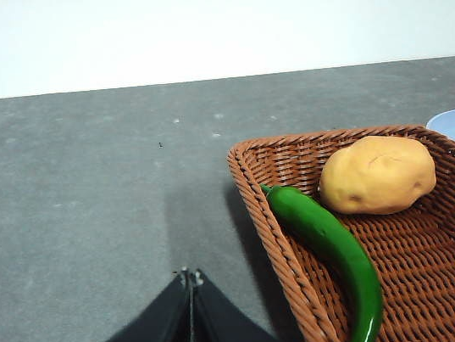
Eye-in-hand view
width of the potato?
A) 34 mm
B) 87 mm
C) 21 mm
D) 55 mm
B
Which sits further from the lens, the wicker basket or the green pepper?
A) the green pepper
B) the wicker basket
A
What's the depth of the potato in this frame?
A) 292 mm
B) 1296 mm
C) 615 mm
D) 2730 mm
A
